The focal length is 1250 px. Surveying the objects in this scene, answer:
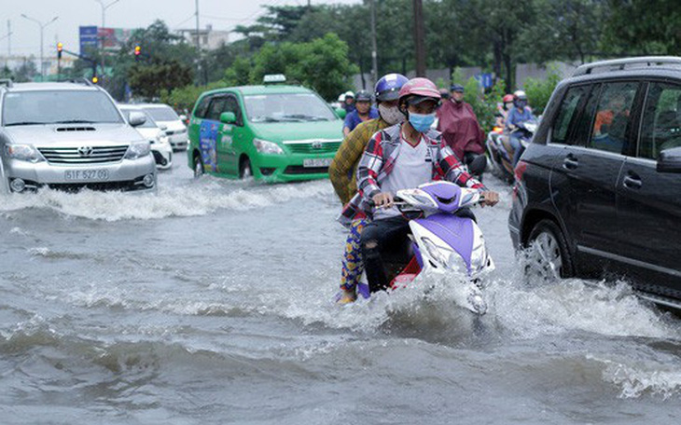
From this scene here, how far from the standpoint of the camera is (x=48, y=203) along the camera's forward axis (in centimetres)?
1486

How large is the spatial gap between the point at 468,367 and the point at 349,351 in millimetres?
679

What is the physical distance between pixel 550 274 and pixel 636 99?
1405mm

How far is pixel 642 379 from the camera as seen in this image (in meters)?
5.94

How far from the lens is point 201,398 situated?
6031mm

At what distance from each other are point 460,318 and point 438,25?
72356mm

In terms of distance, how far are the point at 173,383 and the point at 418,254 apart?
1.50m

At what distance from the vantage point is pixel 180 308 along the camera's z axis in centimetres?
848

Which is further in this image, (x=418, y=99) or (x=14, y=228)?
(x=14, y=228)

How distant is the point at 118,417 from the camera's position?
18.6ft

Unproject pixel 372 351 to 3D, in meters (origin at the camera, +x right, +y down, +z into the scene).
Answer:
(0.17, 0.74, 6.64)

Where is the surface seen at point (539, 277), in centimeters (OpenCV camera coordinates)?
(136, 44, 850)

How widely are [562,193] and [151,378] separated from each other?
3118 mm

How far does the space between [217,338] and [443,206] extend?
64.0 inches

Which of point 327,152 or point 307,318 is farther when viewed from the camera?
point 327,152

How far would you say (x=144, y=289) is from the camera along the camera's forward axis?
9633 millimetres

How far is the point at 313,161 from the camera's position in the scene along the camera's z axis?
1861 cm

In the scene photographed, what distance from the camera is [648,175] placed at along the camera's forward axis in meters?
7.18

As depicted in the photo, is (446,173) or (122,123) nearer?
(446,173)

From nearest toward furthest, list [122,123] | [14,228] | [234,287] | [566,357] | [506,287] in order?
[566,357] < [506,287] < [234,287] < [14,228] < [122,123]

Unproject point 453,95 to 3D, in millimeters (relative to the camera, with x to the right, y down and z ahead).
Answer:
(1577, -1629, 17344)

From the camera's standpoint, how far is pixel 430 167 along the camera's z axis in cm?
744

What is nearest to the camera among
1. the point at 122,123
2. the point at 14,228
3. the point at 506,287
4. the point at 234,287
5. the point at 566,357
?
the point at 566,357
